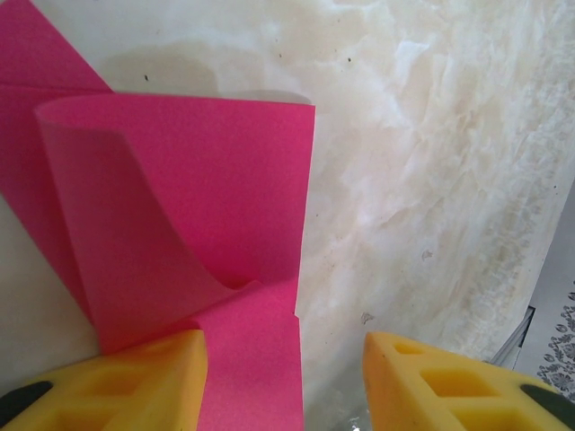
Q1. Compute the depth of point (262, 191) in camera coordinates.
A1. About 91mm

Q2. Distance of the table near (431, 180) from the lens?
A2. About 162mm

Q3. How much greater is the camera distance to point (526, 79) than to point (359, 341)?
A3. About 51mm

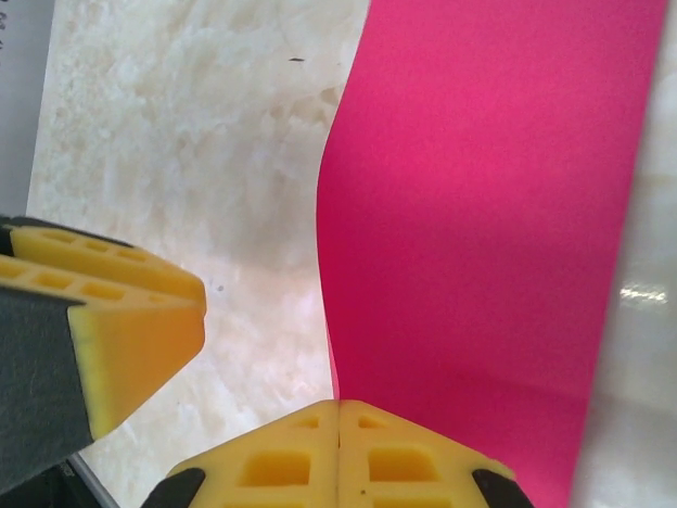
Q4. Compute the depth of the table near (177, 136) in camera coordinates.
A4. About 286mm

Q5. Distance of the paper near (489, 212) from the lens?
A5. About 143mm

